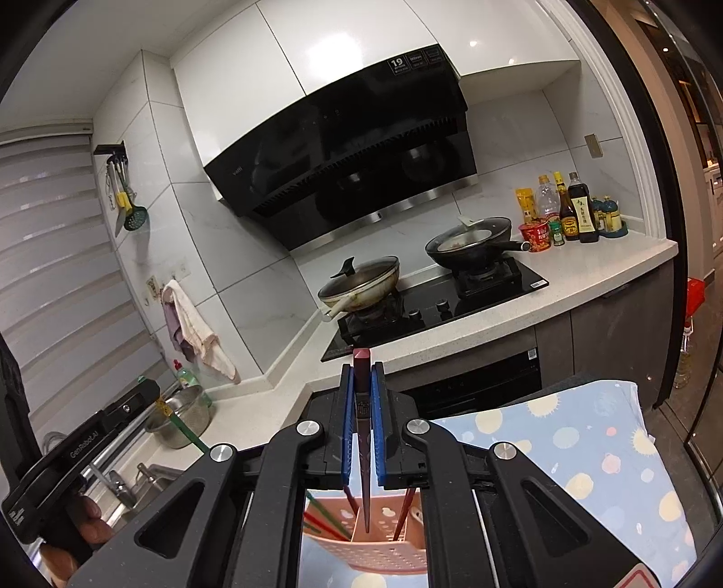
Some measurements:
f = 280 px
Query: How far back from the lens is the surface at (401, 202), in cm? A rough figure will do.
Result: The surface at (401, 202) sits 108 cm from the camera.
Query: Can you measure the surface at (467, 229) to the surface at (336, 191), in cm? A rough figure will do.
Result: As the crow flies, the surface at (467, 229) to the surface at (336, 191) is 51 cm.
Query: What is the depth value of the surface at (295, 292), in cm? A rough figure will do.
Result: The surface at (295, 292) lies at roughly 124 cm from the camera.
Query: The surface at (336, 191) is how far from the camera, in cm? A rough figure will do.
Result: From the lens, the surface at (336, 191) is about 102 cm away.
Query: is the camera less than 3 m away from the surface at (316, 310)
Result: Yes.
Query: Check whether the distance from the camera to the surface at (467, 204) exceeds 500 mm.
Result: Yes.
